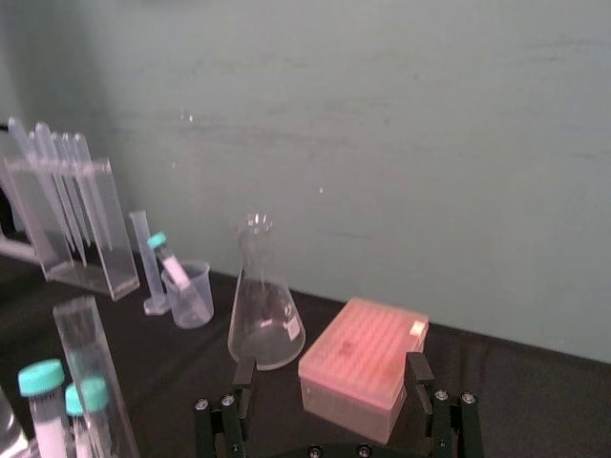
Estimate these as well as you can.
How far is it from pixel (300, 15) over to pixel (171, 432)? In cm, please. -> 62.1
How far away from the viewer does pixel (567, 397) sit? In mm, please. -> 334
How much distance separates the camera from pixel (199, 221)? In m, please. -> 0.924
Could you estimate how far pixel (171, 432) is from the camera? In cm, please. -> 32.1
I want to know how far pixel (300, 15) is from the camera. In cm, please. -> 61.9
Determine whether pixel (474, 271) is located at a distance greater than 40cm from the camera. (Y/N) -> Y
